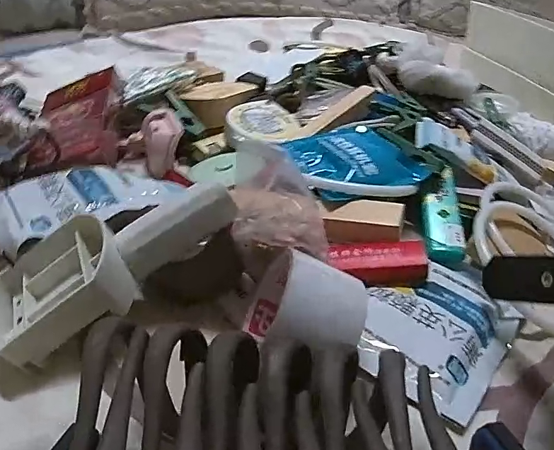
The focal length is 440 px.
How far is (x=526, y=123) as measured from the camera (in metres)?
0.34

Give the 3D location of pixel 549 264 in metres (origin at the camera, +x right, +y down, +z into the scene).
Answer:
(0.095, 0.010, 0.131)

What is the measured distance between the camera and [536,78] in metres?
0.42

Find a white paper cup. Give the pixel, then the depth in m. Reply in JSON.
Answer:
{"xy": [324, 299], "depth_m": 0.128}

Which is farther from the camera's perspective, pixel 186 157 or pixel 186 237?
pixel 186 157

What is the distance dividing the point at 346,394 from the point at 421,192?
6.08 inches

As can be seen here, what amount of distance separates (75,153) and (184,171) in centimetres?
6.8

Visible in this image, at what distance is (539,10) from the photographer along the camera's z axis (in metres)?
0.95

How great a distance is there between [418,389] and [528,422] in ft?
0.17

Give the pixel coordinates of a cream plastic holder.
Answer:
(61,285)

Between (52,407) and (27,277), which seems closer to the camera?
(52,407)

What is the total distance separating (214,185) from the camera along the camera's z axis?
157mm

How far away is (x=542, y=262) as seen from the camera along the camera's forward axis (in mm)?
134

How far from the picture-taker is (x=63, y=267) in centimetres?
15.4

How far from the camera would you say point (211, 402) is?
0.10 meters

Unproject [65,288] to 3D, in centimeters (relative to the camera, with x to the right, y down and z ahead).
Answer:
(-7.3, 2.0, 13.7)

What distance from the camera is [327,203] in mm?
213

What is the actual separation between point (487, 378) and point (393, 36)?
21.65 inches

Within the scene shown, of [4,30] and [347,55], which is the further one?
[4,30]
